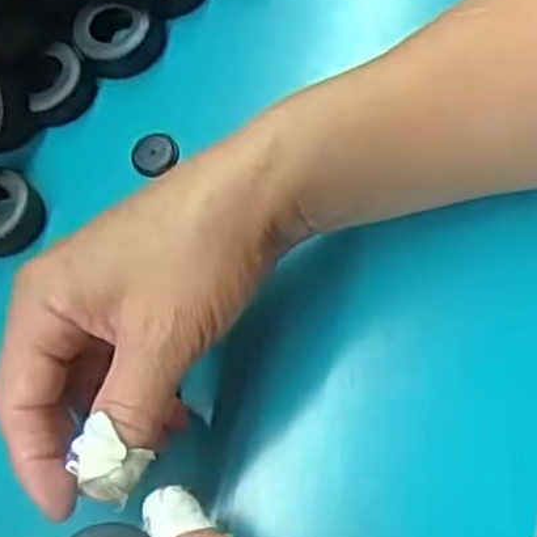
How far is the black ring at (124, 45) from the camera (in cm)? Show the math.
Opposite edges: (72, 40), (166, 40)
Real size ≈ 4.4 cm
Size in the image = 166 - 72 = 94 px
Focal length ≈ 800 px
Distance from the camera = focal length * real size / size in the image = 800 * 4.4 / 94 = 37.4 cm
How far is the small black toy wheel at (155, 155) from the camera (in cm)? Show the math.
Opposite edges: (130, 155), (179, 155)
Real size ≈ 2.2 cm
Size in the image = 179 - 130 = 49 px
Distance from the camera = focal length * real size / size in the image = 800 * 2.2 / 49 = 35.9 cm
